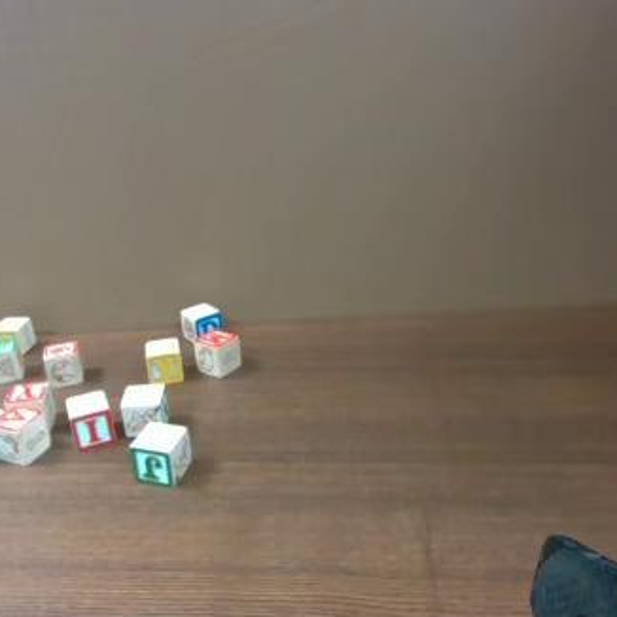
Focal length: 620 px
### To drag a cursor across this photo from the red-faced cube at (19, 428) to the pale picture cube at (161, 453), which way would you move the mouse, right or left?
Right.

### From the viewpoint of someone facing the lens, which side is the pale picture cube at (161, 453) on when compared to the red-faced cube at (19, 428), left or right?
Left.

